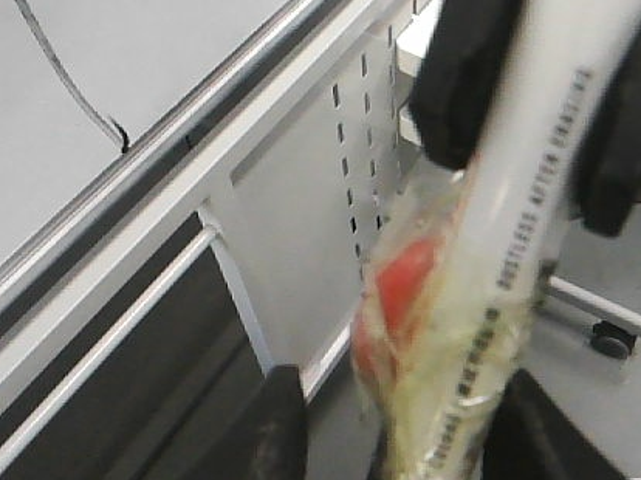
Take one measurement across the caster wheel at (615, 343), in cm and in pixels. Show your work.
True size: about 6.8 cm
Opposite edges: (592, 332), (632, 352)
Size in the image = sqrt((632 - 592)^2 + (352 - 332)^2) = 45 px
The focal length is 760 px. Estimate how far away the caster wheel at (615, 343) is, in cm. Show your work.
Depth = focal length * true size / size in the image = 760 * 6.8 / 45 = 114.8 cm
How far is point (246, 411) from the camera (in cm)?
9.5
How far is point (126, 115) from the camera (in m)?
0.389
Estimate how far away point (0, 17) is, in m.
0.309
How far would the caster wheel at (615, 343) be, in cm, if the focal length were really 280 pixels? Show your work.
Depth = focal length * true size / size in the image = 280 * 6.8 / 45 = 42.3 cm
